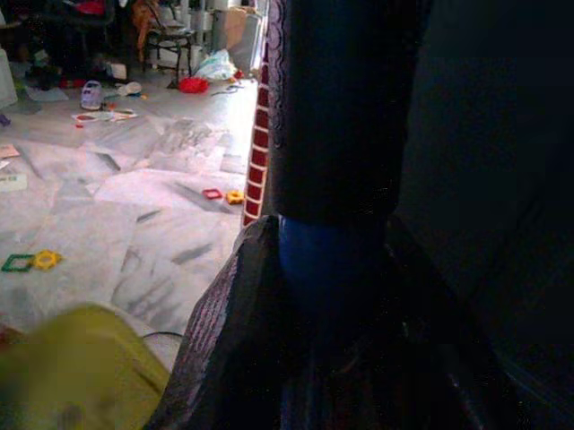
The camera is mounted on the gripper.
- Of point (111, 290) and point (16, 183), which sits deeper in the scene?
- point (16, 183)
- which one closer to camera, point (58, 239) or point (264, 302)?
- point (264, 302)
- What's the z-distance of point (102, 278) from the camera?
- 106.8 centimetres
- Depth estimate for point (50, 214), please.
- 127.0 centimetres
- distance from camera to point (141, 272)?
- 110.7 centimetres
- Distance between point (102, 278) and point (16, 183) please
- 66.0 centimetres
